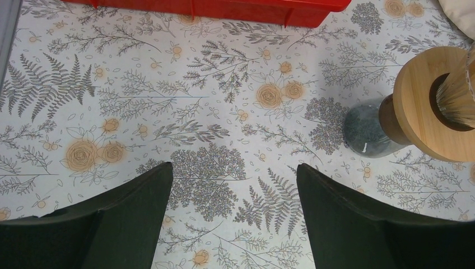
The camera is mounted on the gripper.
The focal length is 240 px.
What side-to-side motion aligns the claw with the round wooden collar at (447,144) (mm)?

right 202 mm

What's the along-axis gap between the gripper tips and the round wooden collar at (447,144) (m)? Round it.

approx. 0.06 m

